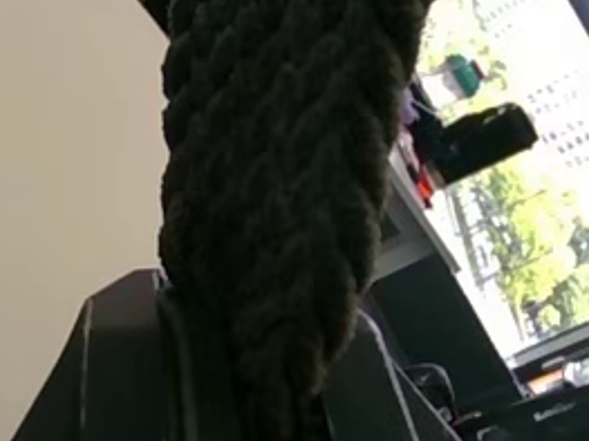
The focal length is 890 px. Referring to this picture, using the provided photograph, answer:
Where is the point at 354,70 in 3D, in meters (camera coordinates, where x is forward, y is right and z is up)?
(0.064, 0.004, 0.011)

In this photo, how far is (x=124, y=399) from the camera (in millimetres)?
62

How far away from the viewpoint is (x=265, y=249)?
6.7 centimetres

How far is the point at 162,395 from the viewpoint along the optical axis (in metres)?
0.063

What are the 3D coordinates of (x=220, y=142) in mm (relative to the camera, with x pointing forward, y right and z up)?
(72, -6, 6)

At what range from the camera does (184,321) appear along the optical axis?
0.071 m

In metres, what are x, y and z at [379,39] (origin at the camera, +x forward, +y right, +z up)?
(0.065, 0.006, 0.013)

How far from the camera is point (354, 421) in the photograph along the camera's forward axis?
63mm

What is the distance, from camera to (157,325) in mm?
69

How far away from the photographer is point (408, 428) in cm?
6.4

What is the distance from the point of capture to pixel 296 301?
6.4 cm

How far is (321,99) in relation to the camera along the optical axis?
65 mm
